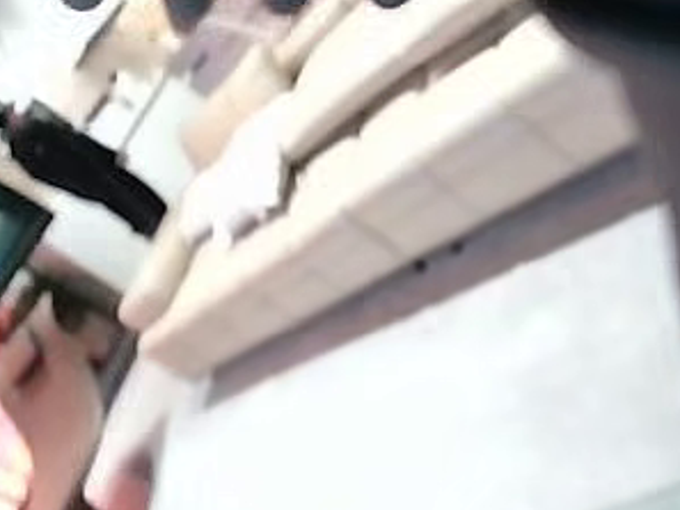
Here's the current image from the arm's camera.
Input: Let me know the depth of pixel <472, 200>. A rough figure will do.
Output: around 1.5 m
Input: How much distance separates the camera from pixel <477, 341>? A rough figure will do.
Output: around 1.4 m
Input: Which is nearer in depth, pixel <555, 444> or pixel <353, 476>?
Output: pixel <555, 444>
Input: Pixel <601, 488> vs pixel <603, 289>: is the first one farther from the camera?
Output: no
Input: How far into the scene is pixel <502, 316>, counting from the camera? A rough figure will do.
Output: around 1.4 m
